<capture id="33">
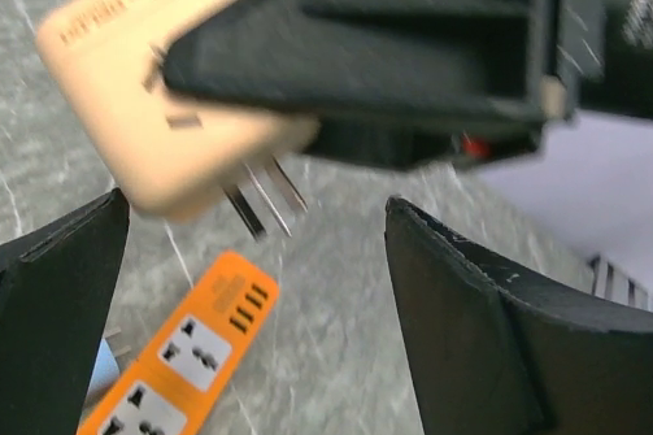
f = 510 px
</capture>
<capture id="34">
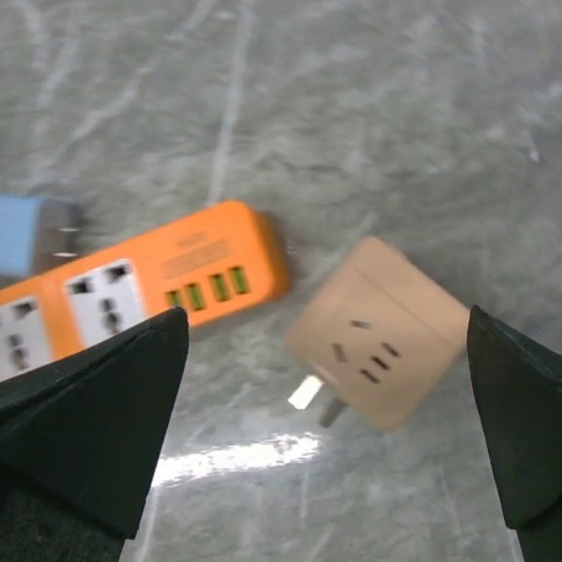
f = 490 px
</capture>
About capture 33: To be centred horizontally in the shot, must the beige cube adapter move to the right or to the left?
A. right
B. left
A. right
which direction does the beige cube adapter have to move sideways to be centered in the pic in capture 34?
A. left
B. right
A. left
